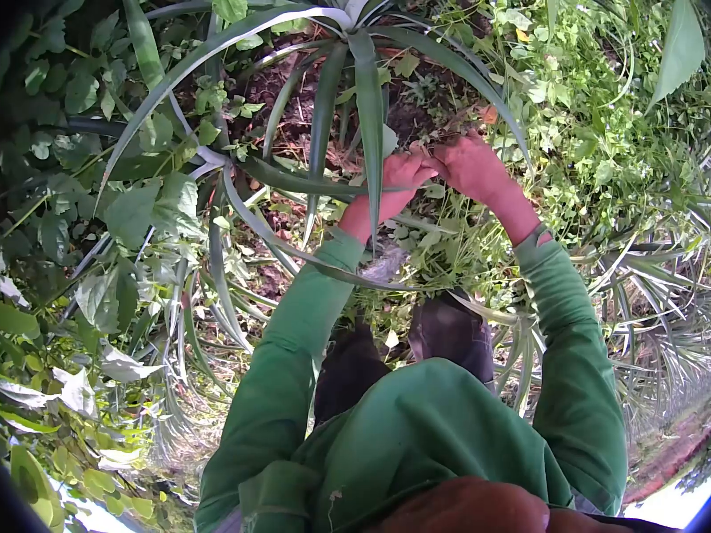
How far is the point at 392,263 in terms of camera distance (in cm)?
81.9

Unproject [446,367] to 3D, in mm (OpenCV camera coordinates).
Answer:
(90, 103, 251)

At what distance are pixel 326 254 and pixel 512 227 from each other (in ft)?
0.862

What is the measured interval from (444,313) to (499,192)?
1.312 feet

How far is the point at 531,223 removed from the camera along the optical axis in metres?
0.317

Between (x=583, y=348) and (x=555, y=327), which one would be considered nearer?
(x=583, y=348)

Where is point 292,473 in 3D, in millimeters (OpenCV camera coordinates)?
(-50, 159, 161)

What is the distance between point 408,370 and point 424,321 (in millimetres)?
519

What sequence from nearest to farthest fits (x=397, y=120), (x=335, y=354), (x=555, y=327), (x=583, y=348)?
(x=583, y=348) < (x=555, y=327) < (x=397, y=120) < (x=335, y=354)

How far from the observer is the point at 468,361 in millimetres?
514

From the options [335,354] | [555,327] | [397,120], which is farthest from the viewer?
[335,354]

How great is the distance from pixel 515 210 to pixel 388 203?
0.624 ft

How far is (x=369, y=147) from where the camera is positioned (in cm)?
29.5

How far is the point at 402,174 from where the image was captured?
14.86 inches

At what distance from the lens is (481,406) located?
0.662 feet

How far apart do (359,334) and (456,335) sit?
1.225 ft

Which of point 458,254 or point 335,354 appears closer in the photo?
point 458,254

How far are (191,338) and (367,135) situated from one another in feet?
2.689

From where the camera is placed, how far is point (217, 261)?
1.937ft

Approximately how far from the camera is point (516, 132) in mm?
366

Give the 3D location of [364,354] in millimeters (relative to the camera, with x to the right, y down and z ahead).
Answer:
(29, 293, 874)

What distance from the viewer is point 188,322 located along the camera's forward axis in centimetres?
76.3
